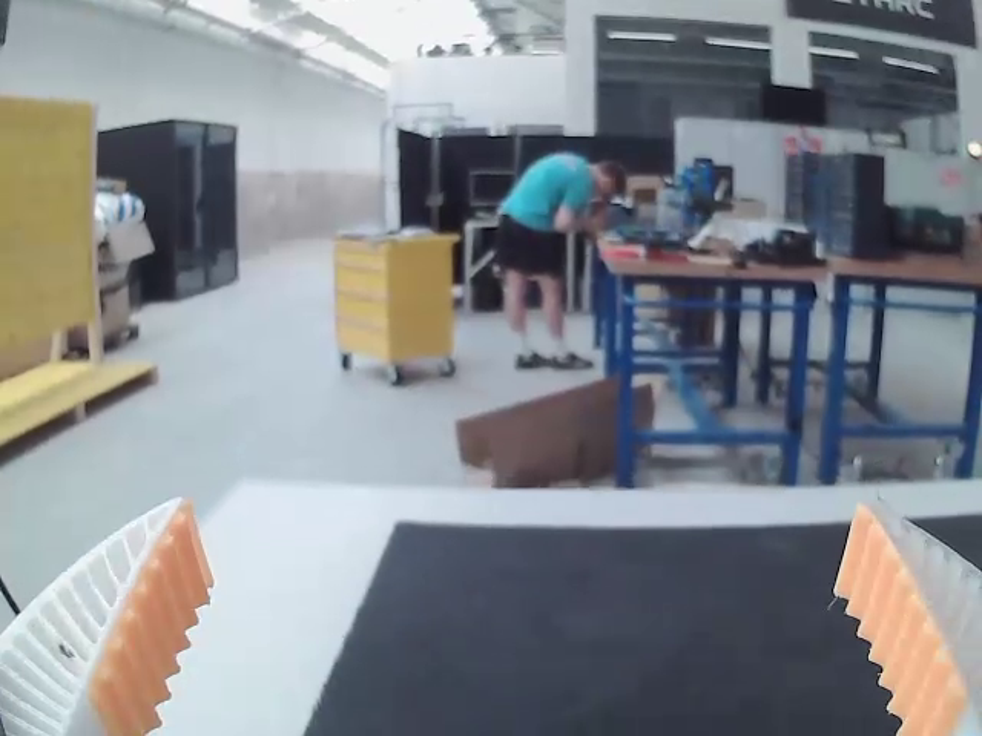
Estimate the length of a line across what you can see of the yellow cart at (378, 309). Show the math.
True size ≈ 73.0 cm
Endpoints: (335, 309), (453, 309)
Size in the image = 453 - 335 = 118 px
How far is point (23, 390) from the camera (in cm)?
407.7
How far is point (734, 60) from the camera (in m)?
6.97
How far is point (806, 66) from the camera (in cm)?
674.0
